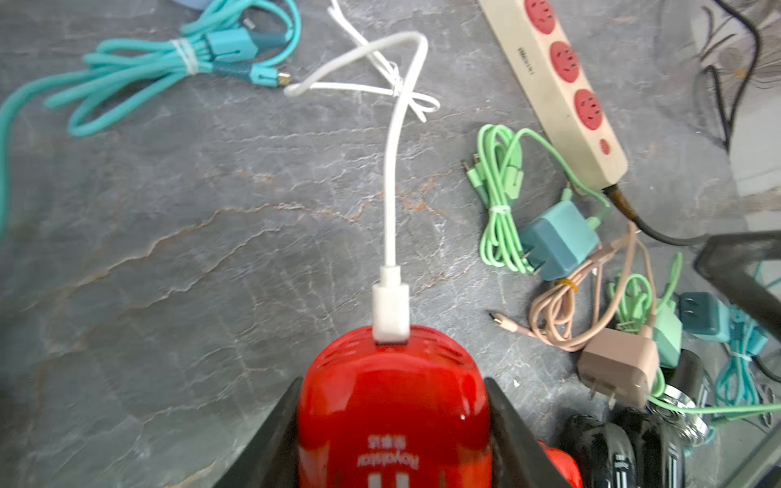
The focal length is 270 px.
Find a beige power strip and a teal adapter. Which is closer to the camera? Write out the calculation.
Beige power strip: at (524, 24), depth: about 23.1 cm
Teal adapter: at (559, 239), depth: about 18.7 cm
Depths: 18.7 < 23.1
Closer to the camera: teal adapter
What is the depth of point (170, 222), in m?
0.127
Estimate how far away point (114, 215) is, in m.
0.119
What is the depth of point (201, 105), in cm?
14.1
